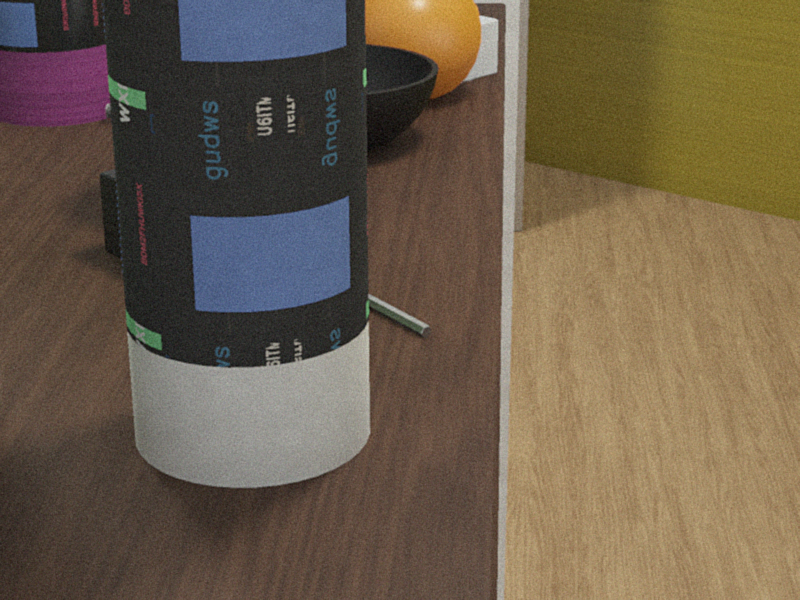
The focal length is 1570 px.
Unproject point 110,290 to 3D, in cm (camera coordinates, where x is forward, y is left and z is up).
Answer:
(62.5, 11.5, 0.4)

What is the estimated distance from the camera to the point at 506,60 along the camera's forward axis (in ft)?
3.862

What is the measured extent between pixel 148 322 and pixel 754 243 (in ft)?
9.692

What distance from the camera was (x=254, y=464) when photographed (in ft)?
1.555

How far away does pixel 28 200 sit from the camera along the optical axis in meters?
0.728

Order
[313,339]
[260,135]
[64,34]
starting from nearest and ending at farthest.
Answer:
[260,135], [313,339], [64,34]

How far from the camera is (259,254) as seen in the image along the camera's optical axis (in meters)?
0.449

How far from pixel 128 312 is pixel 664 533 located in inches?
71.86

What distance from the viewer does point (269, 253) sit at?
1.474 ft

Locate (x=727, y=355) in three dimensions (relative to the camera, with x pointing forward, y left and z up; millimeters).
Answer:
(2778, -578, -98)

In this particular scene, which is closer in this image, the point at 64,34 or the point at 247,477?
the point at 247,477

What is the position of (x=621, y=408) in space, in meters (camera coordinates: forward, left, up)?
(2.584, -0.364, -0.178)

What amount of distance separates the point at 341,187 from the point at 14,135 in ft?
1.367

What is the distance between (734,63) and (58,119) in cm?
276.0

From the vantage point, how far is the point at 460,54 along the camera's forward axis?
2.807 ft

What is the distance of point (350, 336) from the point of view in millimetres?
478

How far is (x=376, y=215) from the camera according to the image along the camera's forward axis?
707 mm

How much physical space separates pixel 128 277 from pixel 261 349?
0.048 m

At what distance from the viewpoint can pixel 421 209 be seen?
71.5cm

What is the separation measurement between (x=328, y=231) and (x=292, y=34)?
0.198 ft

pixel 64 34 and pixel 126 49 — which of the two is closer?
pixel 126 49

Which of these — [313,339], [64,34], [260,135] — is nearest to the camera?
[260,135]
